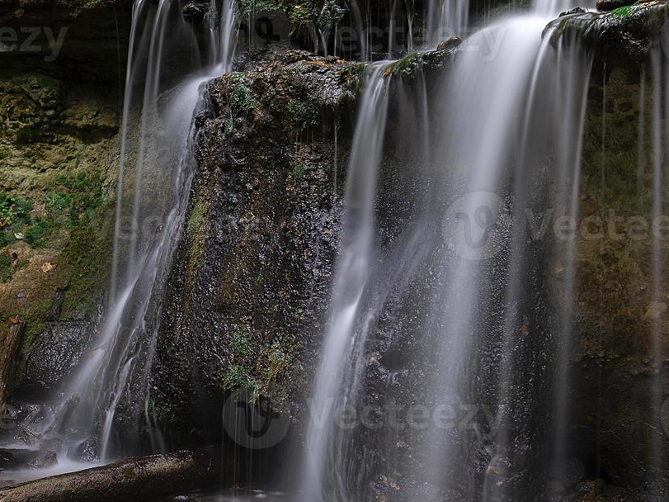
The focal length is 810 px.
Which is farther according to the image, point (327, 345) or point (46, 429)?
point (46, 429)

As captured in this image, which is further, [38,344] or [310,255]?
[38,344]

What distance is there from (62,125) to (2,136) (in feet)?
1.97

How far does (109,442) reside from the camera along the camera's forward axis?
19.8ft

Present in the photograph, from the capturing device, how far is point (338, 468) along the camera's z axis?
16.3 ft

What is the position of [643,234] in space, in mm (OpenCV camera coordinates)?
(1718, -94, 4537)

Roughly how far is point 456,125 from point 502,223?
0.74 meters

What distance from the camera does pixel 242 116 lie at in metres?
5.85

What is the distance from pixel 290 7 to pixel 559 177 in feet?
11.1

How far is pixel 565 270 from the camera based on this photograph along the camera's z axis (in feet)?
15.4

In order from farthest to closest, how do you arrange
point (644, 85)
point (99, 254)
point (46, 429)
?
point (99, 254)
point (46, 429)
point (644, 85)

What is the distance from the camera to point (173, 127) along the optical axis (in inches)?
305

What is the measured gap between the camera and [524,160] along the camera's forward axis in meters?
4.81

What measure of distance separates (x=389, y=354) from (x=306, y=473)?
997mm

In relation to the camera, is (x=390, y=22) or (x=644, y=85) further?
(x=390, y=22)

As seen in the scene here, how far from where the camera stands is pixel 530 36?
4.97 metres

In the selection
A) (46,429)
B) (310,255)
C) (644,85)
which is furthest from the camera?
(46,429)

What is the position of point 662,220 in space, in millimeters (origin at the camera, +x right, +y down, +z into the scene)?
(1807, -170, 4489)

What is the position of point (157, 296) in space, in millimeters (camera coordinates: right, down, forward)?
(-1389, 360, 6292)

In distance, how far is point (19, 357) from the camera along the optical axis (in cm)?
735

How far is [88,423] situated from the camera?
655 cm

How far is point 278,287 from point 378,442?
1255 mm

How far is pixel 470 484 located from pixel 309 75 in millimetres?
2897
